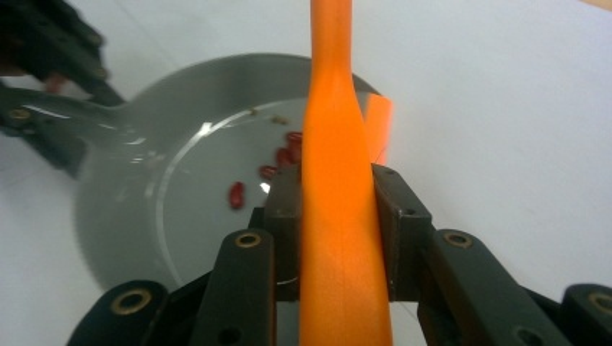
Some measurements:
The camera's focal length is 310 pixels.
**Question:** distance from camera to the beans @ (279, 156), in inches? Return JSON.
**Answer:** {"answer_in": 7.7}

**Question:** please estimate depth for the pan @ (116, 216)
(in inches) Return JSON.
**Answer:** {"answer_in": 6.4}

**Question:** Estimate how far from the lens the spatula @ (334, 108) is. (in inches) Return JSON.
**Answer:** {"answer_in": 4.4}

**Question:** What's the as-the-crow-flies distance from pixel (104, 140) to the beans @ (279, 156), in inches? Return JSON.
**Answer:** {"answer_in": 3.9}

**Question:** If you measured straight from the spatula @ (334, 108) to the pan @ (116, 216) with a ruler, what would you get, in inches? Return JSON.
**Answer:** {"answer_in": 5.1}

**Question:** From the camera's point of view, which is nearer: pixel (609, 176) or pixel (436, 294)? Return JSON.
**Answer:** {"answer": "pixel (436, 294)"}

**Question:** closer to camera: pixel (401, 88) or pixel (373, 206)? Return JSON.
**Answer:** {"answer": "pixel (373, 206)"}

